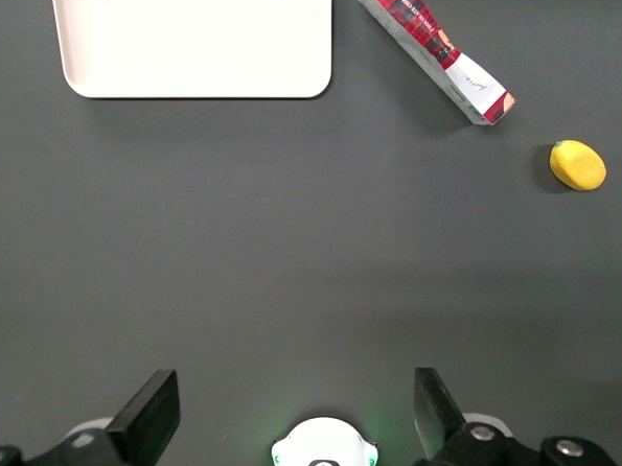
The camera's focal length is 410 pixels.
**So how far away from us is point (x=183, y=194) in this picture?
1) 839 millimeters 2) 423 millimeters 3) 596 millimeters**
3

**What's the camera depth reading for point (x=423, y=277)?
1) 203 millimeters 2) 604 millimeters 3) 118 millimeters 4) 350 millimeters**
2

**what's the real distance point (x=226, y=334) to point (x=423, y=277)
1) 190 millimeters 2) 320 millimeters**
2

**Point (x=66, y=313) is it farther from camera than point (x=325, y=102)?
1) No 2) Yes**
2

**From this vantage point, how far off is point (x=226, y=334)?
1) 984 millimeters 2) 643 millimeters**
2

**Say the depth of point (x=26, y=190).
1) 1303 millimeters 2) 606 millimeters 3) 2804 millimeters 4) 282 millimeters**
2

**How far into the scene is point (x=530, y=113), counting from the camera?
1) 120 millimeters 2) 546 millimeters 3) 256 millimeters 4) 1163 millimeters**
2

